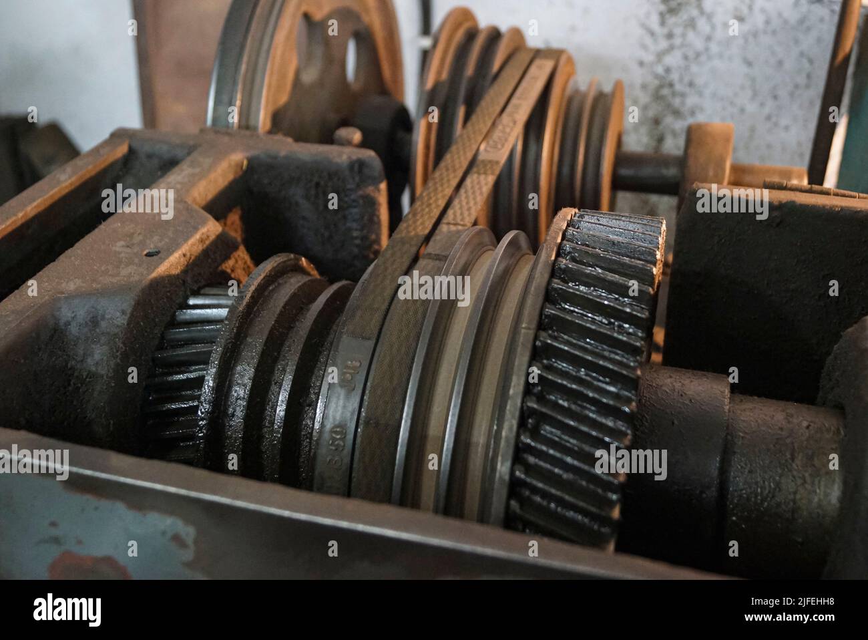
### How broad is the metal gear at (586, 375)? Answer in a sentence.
The metal gear at (586, 375) is roughly 0.071m across.

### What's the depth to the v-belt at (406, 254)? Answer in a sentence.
From the viewpoint of this photo, the v-belt at (406, 254) is 0.917m away.

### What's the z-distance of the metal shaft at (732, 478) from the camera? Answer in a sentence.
In camera coordinates, the metal shaft at (732, 478) has a depth of 0.816m.

